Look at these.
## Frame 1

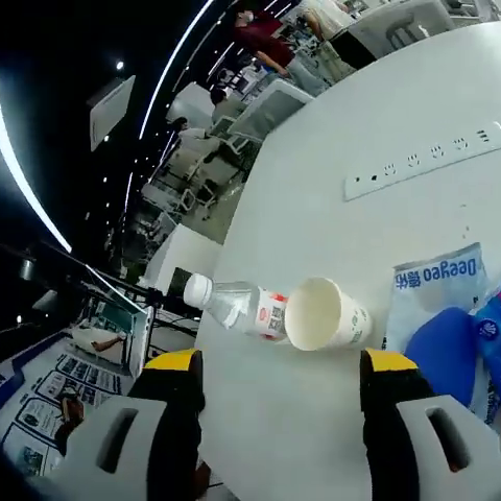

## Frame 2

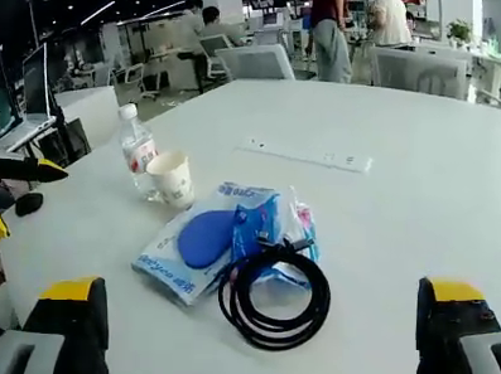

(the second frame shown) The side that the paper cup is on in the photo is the left.
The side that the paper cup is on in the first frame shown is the right.
